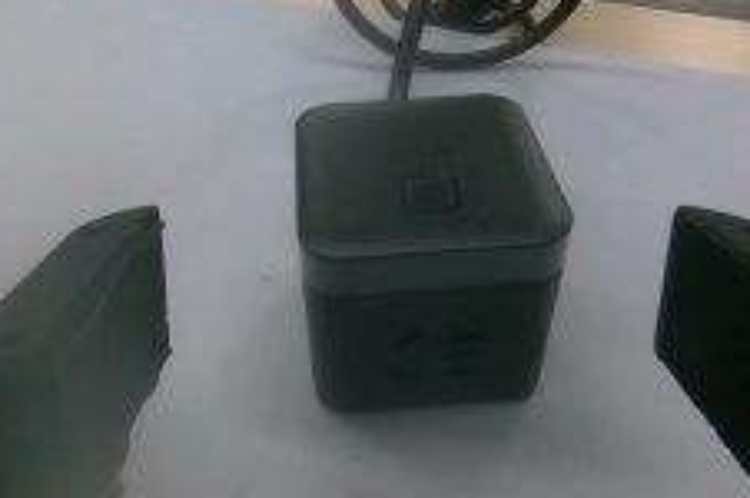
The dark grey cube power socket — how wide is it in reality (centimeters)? ~5.5 cm.
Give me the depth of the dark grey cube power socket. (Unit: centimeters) ~15.7 cm.
